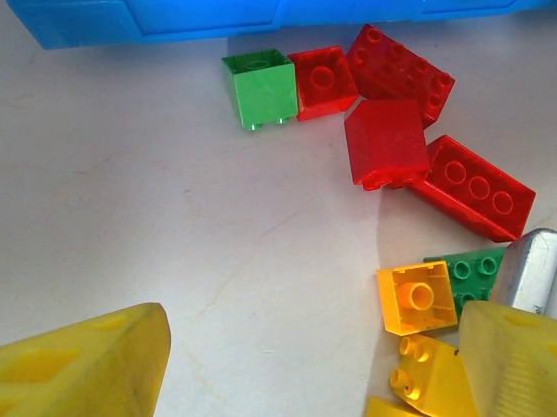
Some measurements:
State which way the red lego at (463, 186) must move sideways for it to be horizontally centred in the photo.
(A) right
(B) left
(B)
Direction to move the green lego at (261, 77) so it's aligned with the gripper (right/left, image frame)?
(A) left
(B) right
(B)
In this photo, which way must the red lego at (463, 186) travel vertically to reach the green lego at (261, 77): up or down?
(A) down
(B) up
(B)
